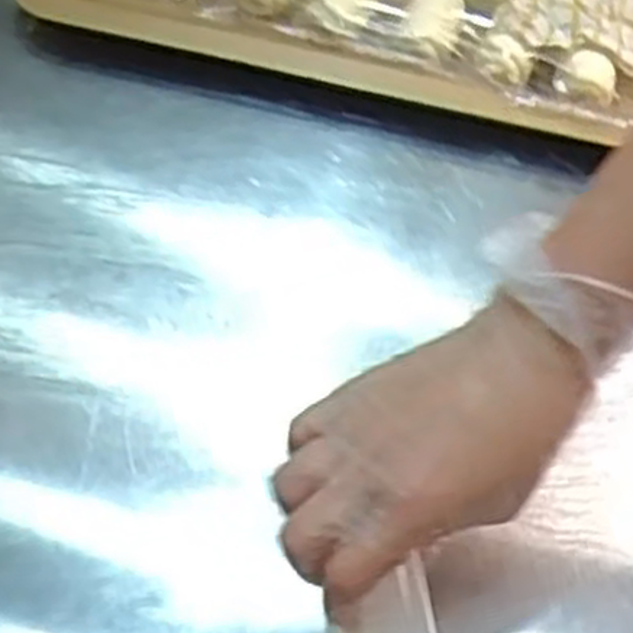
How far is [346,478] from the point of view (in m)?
0.39

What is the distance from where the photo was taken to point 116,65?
1.965ft

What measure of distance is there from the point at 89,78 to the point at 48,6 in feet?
0.14

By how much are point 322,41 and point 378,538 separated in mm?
286

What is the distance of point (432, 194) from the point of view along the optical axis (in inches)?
22.00

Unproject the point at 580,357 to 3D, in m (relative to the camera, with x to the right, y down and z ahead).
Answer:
(0.093, 0.014, 0.383)

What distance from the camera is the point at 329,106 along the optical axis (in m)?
0.57

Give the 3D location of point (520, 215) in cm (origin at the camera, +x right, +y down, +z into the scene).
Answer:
(10.7, -5.3, 56.8)

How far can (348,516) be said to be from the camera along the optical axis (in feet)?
1.27

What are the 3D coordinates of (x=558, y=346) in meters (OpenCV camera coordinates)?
(0.085, 0.011, 0.382)

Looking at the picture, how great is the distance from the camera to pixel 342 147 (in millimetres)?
567

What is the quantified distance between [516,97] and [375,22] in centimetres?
8.8

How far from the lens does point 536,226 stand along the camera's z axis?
0.57 metres

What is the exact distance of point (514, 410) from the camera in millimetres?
383

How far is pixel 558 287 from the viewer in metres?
0.38
